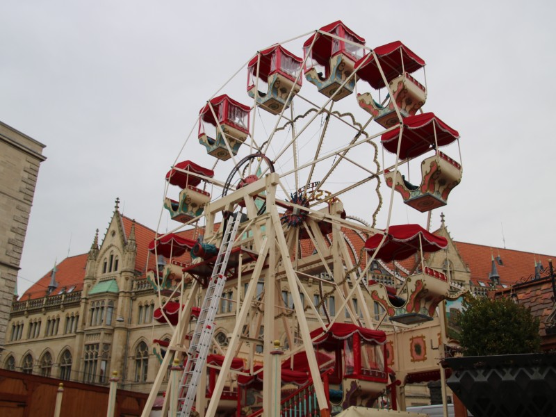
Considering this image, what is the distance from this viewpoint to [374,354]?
542 inches

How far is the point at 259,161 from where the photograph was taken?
18500mm

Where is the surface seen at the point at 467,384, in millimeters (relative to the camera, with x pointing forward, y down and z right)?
(10625, 3228, 3470)

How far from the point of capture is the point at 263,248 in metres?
14.6

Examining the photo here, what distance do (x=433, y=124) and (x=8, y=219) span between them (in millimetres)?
21395

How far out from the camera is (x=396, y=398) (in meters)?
15.5

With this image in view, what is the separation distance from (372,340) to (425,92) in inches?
312

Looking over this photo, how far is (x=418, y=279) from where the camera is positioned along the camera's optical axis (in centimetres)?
1409

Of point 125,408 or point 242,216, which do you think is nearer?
point 242,216

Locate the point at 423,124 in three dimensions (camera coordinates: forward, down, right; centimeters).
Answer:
(1521, -221, 382)

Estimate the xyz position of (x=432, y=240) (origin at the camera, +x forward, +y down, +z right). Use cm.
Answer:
(1473, 82, 393)

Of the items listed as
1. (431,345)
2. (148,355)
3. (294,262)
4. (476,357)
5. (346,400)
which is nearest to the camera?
(476,357)

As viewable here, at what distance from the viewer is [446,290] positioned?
1452 centimetres

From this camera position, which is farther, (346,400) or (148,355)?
(148,355)

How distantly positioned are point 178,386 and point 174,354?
3591 mm

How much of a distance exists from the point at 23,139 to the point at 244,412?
69.4 ft

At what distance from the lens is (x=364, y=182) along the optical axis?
58.3 feet

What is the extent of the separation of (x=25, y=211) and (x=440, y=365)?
22.3 meters

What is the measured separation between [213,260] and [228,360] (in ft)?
11.1

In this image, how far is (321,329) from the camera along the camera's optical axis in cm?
1506

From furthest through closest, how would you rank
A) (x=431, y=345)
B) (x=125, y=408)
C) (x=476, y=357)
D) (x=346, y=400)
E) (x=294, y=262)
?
(x=125, y=408)
(x=294, y=262)
(x=431, y=345)
(x=346, y=400)
(x=476, y=357)

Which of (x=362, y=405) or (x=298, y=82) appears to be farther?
(x=298, y=82)

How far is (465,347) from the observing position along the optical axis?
1401cm
